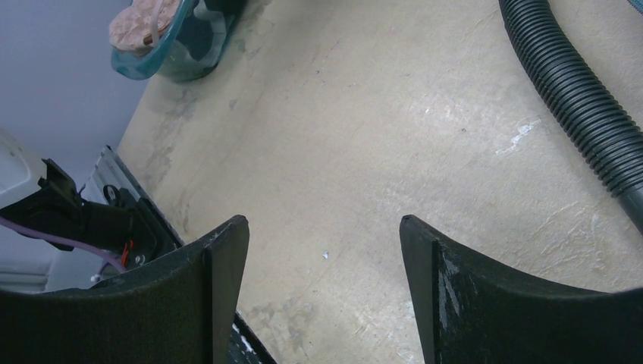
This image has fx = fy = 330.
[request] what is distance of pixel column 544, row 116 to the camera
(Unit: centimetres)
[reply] ~19.5 centimetres
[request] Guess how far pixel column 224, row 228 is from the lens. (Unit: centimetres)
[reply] ~12.3 centimetres
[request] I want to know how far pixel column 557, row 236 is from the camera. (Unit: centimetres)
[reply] ~17.5 centimetres
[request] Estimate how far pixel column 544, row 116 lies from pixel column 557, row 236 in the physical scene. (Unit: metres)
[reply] ~0.072 metres
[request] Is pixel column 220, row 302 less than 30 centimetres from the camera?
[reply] yep
